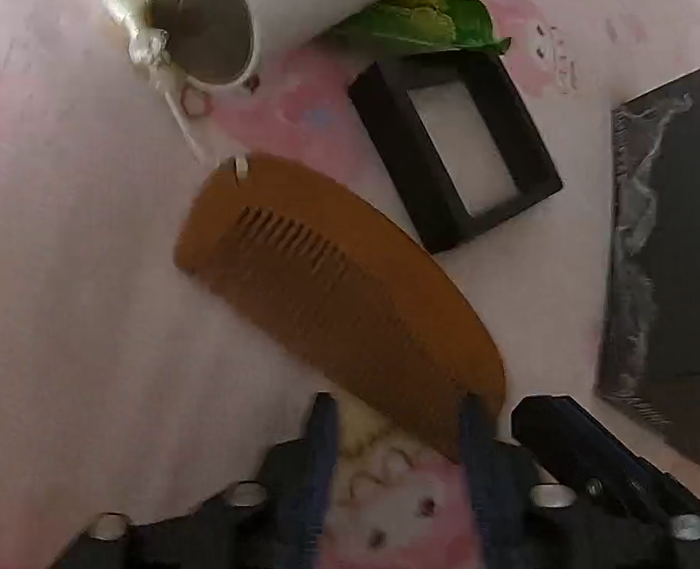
- Along the viewing direction, how far away is the wooden comb @ (337, 294) in m? Digits only.
= 0.128
- Assess if the yellow-green wrapper @ (441, 7) is at a larger distance from the camera than the point at (634, 413).
= No
- is the point at (340, 229) closer than 0.22 m to the camera
= Yes
